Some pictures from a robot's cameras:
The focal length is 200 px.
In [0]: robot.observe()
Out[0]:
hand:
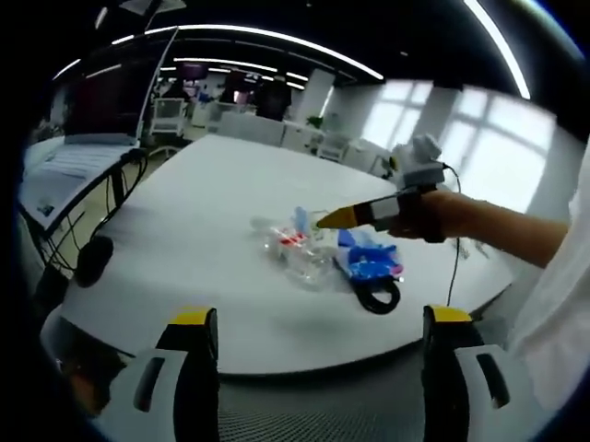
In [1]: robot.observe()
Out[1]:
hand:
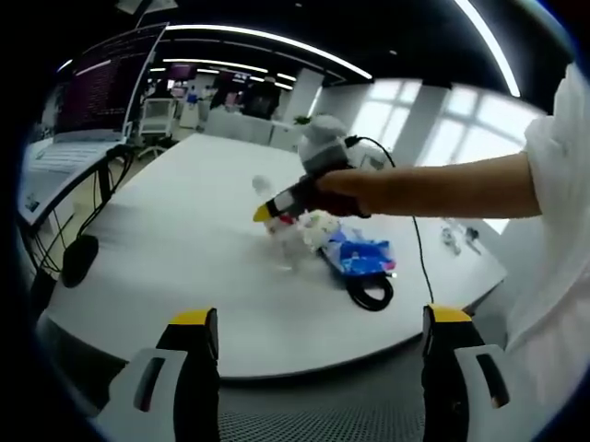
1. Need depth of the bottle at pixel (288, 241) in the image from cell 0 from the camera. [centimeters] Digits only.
33.5
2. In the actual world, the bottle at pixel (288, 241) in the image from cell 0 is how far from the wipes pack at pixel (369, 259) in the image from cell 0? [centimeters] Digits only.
17.6
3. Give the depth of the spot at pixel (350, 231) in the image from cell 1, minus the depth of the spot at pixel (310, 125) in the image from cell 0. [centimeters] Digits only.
-298.0
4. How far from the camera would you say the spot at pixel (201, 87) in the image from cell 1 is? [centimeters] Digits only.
350.2
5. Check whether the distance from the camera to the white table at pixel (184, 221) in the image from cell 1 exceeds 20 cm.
yep
